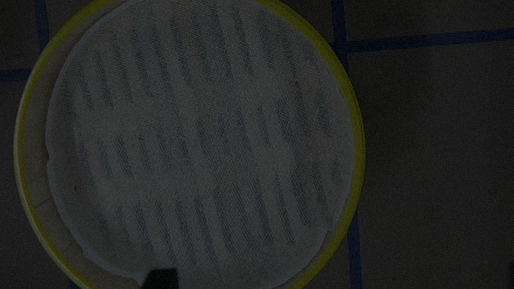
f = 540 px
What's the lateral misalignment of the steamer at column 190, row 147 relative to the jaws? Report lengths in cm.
left: 9.1
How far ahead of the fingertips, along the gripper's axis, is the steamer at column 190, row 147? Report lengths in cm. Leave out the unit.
22.6
